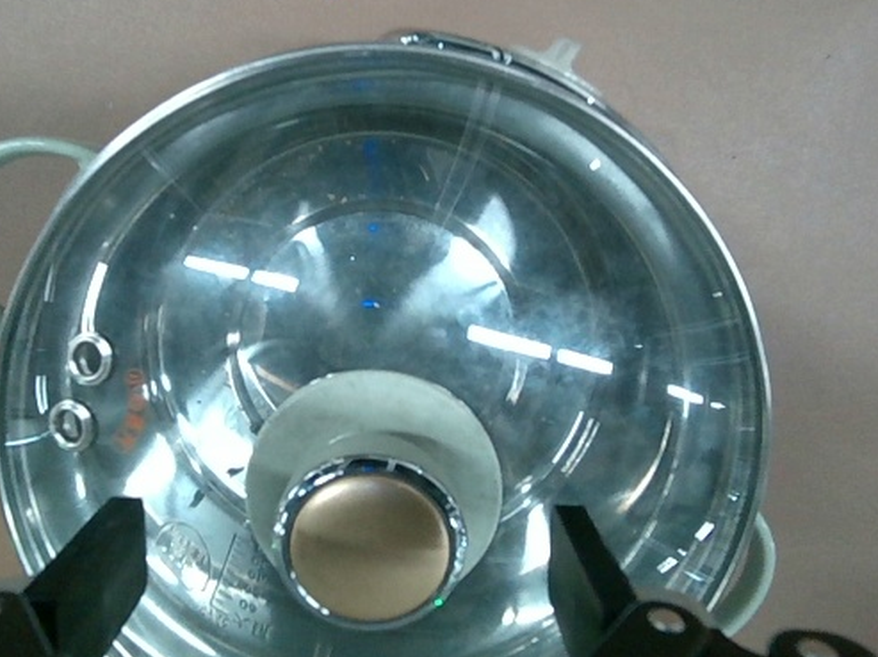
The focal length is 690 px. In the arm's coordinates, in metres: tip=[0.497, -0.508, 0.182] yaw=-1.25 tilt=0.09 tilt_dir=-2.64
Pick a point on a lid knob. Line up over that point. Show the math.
Lid knob: at (367, 536)
Going straight down, the gripper lands at: (348, 541)
Offset right in the picture ≈ 0.005 m
Offset up in the picture ≈ 0.007 m
Picture right, in the arm's axes = (cos(yaw), sin(yaw)) = (cos(-1.25), sin(-1.25)) = (0.315, -0.949)
Picture up, in the arm's axes = (-sin(yaw), cos(yaw)) = (0.949, 0.315)
Move = offset right · picture right + offset up · picture up = 0.005 · (0.315, -0.949) + 0.007 · (0.949, 0.315) = (0.008, -0.003) m
Target = tip + move = (0.497, -0.508) + (0.008, -0.003) = (0.505, -0.511) m
Length of the move = √(0.008² + (-0.003)²) = 0.009 m
Already lined up (within 0.02 m)? 0.009 < 0.02, so yes
